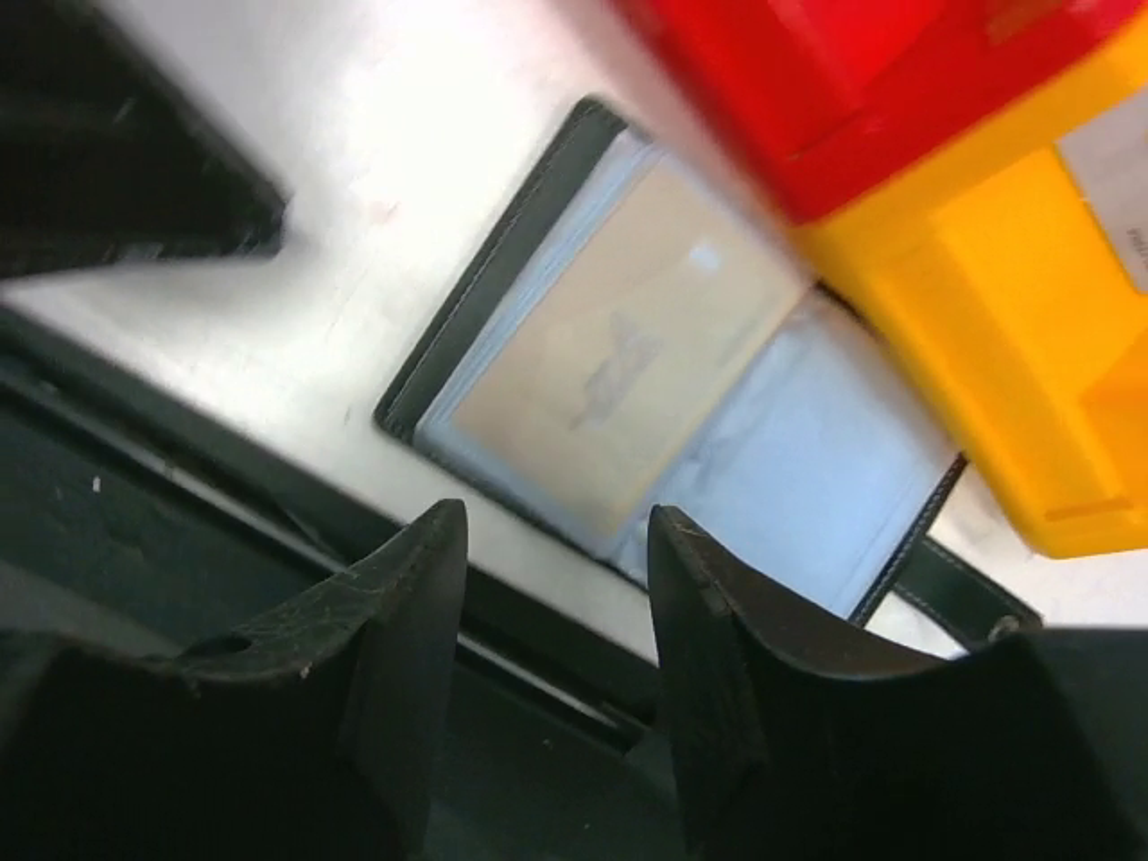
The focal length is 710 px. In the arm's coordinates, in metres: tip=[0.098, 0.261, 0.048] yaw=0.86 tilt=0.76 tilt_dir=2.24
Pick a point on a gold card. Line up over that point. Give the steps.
Gold card: at (668, 304)
Going straight down, the gripper lands at: (530, 477)
Error right in the picture ~ 0.037 m
Error up in the picture ~ 0.046 m
Picture right, in the arm's axes = (cos(yaw), sin(yaw)) = (cos(0.86), sin(0.86)) = (0.652, 0.758)
Picture up, in the arm's axes = (-sin(yaw), cos(yaw)) = (-0.758, 0.652)
Move = error right * picture right + error up * picture up = 0.037 * (0.652, 0.758) + 0.046 * (-0.758, 0.652) = (-0.011, 0.058) m
Target = tip + move = (0.098, 0.261) + (-0.011, 0.058) = (0.087, 0.319) m
Length of the move = sqrt((-0.011)**2 + 0.058**2) = 0.059 m
Lined up to begin with (within 0.02 m)? 0.059 >= 0.02, so no
